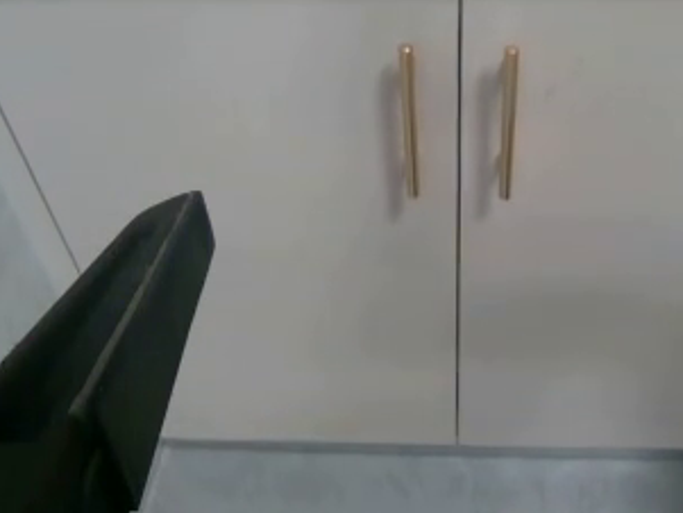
Find the distance between the surface at 482,85 and the camera.
Answer:
58.8 centimeters
Find the distance between the cabinet doors @ 457,169 and the camera.
Answer:
65.4 centimeters
Find the distance between the surface at 239,230 and the camera.
Answer:
74.1 centimeters
Find the distance between the surface at 645,248 and the camera.
Answer:
68.9 centimeters
Find the distance between the surface at 641,160 and the camera.
Answer:
61.7 centimeters
